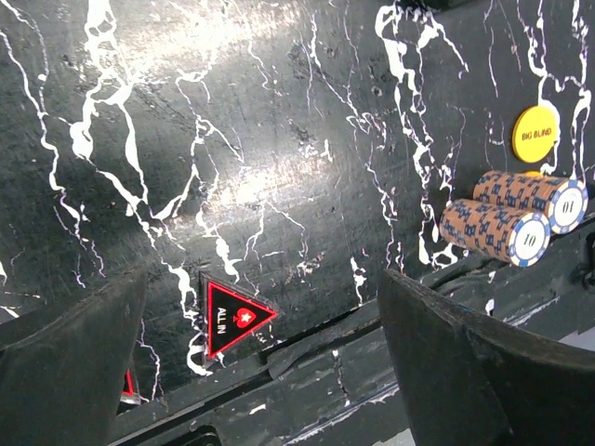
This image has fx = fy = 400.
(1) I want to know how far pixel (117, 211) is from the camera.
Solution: 24.2 cm
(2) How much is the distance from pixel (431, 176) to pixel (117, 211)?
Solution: 24.0 cm
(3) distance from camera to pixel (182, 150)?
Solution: 25.0 cm
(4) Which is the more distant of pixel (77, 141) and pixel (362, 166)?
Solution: pixel (362, 166)
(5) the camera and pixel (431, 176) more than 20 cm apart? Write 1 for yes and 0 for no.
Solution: 1
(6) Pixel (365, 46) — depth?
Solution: 28.4 cm
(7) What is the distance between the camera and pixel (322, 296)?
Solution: 31.8 cm
